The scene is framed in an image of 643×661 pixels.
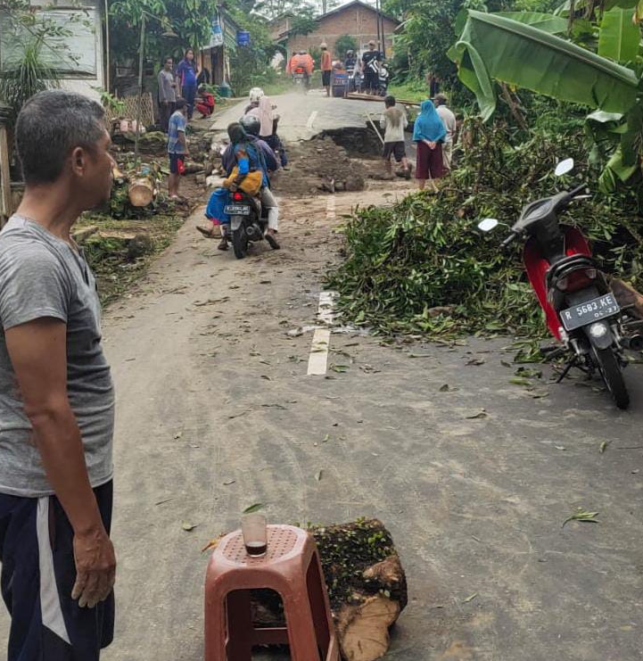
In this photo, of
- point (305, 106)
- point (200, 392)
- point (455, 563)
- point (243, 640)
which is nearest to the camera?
point (243, 640)

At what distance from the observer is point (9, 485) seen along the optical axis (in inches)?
88.8

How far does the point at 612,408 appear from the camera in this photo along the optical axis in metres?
6.05

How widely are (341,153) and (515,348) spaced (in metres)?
15.5

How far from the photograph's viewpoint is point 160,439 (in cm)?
582

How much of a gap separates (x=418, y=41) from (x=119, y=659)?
2174cm

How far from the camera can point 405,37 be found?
23.8 meters

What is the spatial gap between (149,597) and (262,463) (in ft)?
5.09

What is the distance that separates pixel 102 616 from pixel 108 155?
1.25 metres

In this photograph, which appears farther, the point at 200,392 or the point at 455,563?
the point at 200,392

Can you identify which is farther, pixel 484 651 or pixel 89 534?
pixel 484 651

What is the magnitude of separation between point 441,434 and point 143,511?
78.9 inches

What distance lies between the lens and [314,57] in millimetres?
48060

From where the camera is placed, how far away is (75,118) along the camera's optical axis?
2267mm

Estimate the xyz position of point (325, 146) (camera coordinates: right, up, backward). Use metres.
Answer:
(0.11, 4.67, -22.69)

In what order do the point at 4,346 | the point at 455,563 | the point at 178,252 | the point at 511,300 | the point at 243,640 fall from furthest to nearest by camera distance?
the point at 178,252, the point at 511,300, the point at 455,563, the point at 243,640, the point at 4,346

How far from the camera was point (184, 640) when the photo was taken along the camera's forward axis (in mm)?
3562

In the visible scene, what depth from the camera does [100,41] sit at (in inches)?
833

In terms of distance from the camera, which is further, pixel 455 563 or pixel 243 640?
pixel 455 563

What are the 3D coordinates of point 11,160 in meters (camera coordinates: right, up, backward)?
(-4.18, 2.29, -11.95)

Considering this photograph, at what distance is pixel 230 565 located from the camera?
111 inches

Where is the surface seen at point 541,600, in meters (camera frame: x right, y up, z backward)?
(0.92, -1.12, -3.72)

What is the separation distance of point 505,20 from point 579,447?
13.2 feet
